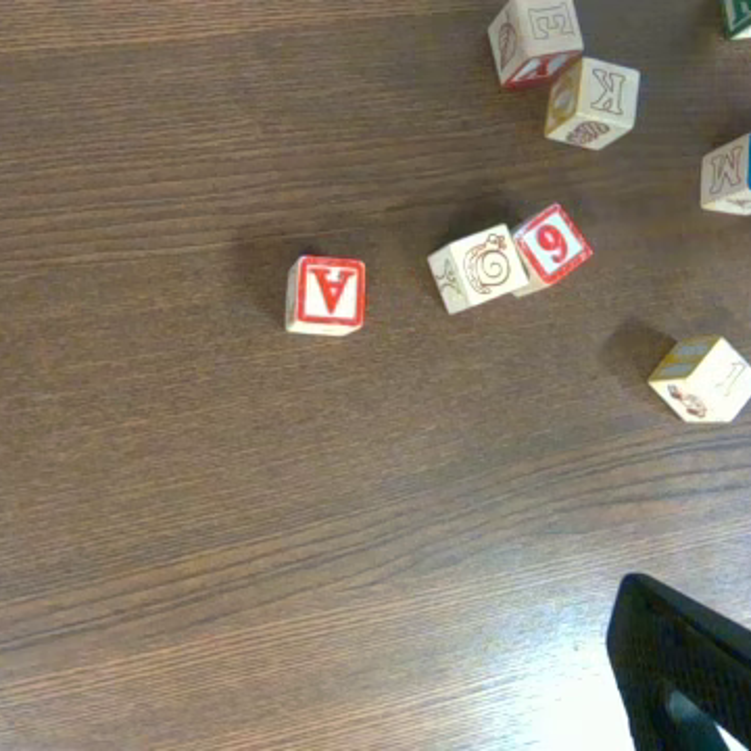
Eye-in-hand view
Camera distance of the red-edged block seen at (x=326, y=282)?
About 29.4 centimeters
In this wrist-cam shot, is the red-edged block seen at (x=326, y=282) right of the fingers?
Yes
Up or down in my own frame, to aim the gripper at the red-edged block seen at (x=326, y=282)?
Down
